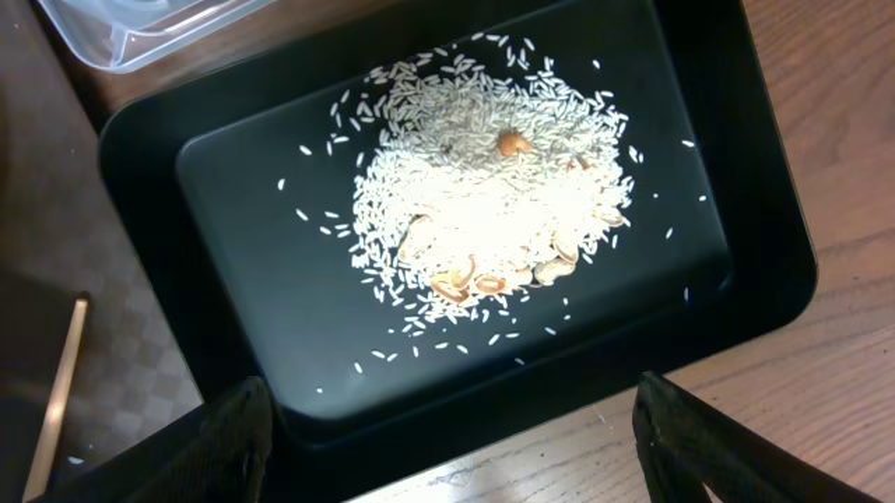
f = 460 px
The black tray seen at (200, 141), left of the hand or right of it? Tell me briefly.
Left, as far as I can tell.
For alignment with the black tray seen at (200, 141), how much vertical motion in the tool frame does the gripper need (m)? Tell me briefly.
Around 0.029 m up, I think.
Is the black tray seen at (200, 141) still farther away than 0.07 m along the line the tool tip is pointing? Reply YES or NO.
YES
